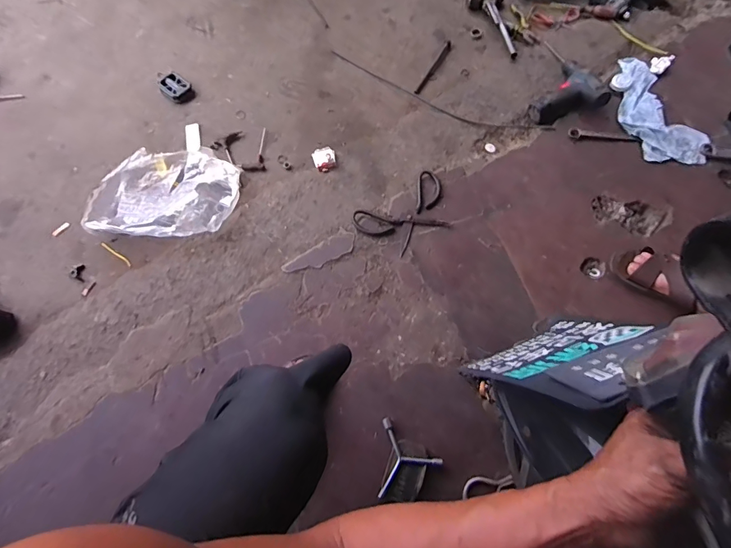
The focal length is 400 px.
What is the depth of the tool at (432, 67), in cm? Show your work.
Edge pixels: (450, 41), (417, 94)
Real span across the line of sight ≈ 18.0 cm
Span in pixels = √((450 − 417)² + (94 − 41)²) = 62 px
Distance = focal length × real span / span in pixels = 400 × 18.0 / 62 = 116.1 cm
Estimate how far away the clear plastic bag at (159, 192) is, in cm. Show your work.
Edge pixels: (91, 193), (239, 196)
Real span across the line of sight ≈ 35.2 cm
Span in pixels = √((239 − 91)² + (196 − 193)²) = 148 px
Distance = focal length × real span / span in pixels = 400 × 35.2 / 148 = 95.1 cm
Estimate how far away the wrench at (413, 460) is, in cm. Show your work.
Edge pixels: (387, 416), (387, 502)
Real span across the line of sight ≈ 15.6 cm
Span in pixels = 502 − 416 = 86 px
Distance = focal length × real span / span in pixels = 400 × 15.6 / 86 = 72.6 cm
